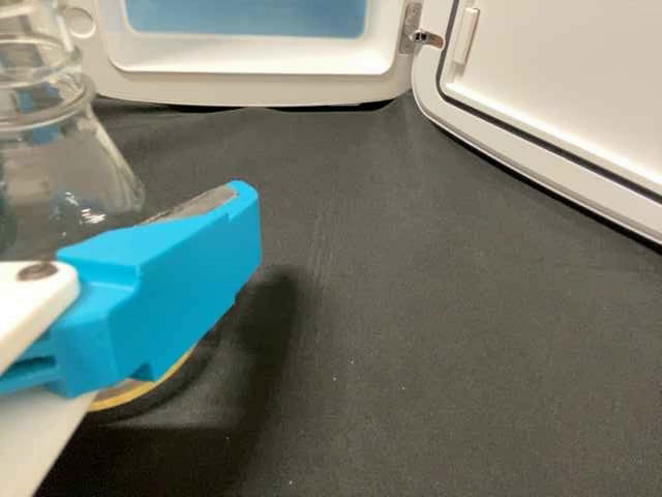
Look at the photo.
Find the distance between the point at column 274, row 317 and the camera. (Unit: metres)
Approximately 0.202 metres.
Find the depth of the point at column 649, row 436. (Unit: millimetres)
It's 170 millimetres away.
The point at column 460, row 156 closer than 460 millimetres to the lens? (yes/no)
Yes.
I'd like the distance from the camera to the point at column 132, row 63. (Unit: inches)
Maybe 13.1 inches.
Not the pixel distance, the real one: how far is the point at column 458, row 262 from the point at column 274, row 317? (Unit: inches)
~4.0 inches
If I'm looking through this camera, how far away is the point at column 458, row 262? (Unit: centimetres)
Estimated at 23.7 centimetres.
